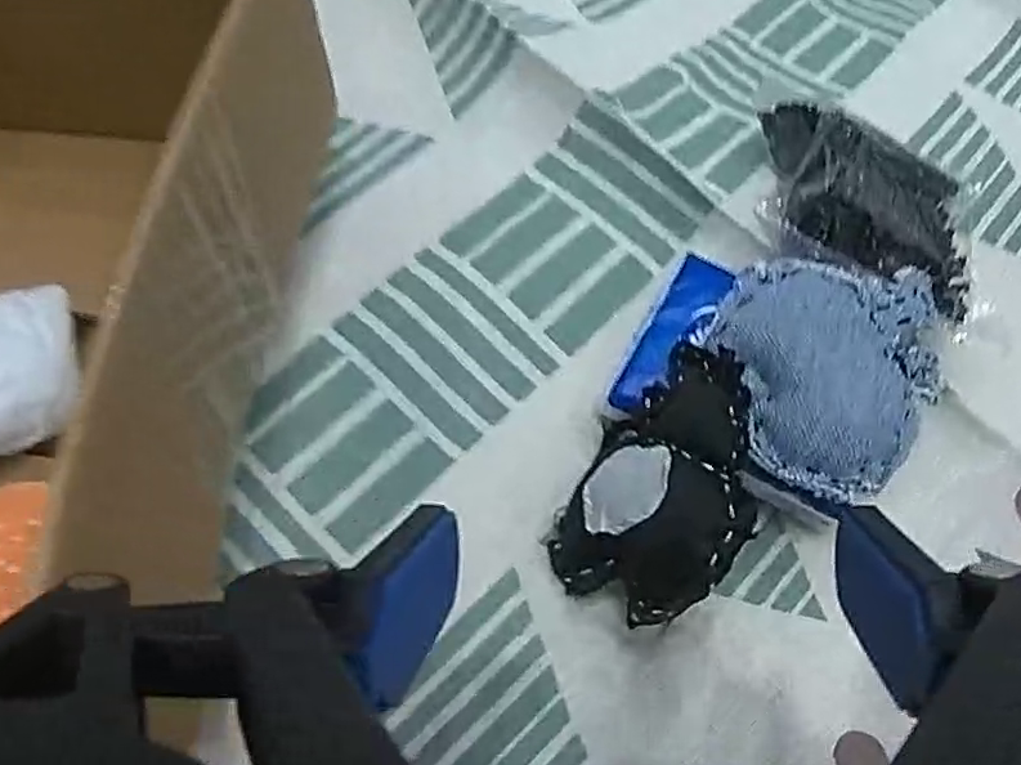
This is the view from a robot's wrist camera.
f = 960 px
Operator: To nest the white soft roll onto the blue packet at 672,327, which horizontal direction must the white soft roll move as the camera sees it: left or right?
Robot: Right.
Operator: Horizontally speaking, is the white soft roll between the blue packet at 672,327 and the right edge of the image?
Robot: No.
